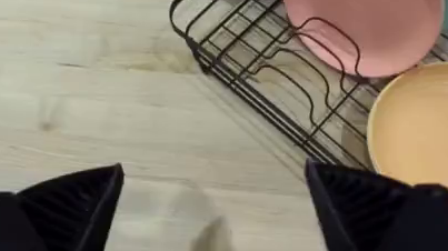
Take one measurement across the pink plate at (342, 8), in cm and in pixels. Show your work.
Actual size ~ 16.6 cm
Edges: (287, 8), (442, 8)
Apparent size = 442 - 287 = 155 px
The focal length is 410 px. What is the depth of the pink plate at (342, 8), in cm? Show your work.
Distance = focal length * actual size / apparent size = 410 * 16.6 / 155 = 43.9 cm
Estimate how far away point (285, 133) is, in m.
0.467
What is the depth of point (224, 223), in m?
0.444
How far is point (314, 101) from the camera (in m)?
0.477
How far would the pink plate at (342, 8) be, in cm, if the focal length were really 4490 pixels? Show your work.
Distance = focal length * actual size / apparent size = 4490 * 16.6 / 155 = 480.9 cm
